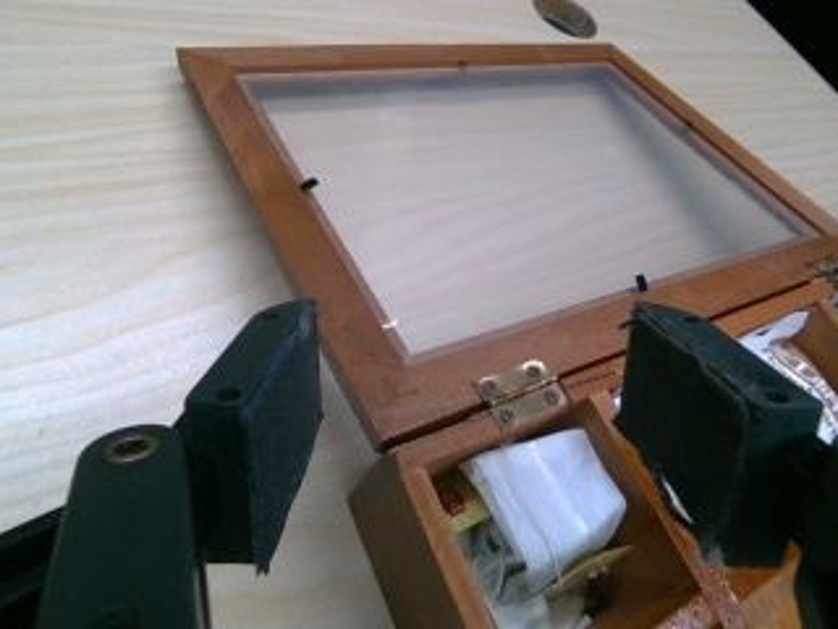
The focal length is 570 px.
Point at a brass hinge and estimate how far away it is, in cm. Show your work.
Location: (522, 391)
Endpoints: (512, 369), (531, 418)
Span in pixels = sqrt((531 - 512)^2 + (418 - 369)^2) = 53 px
True span: about 1.5 cm
Depth = focal length * true span / span in pixels = 570 * 1.5 / 53 = 16.1 cm
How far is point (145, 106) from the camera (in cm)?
23.2
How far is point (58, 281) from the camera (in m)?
0.18
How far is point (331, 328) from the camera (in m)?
0.16
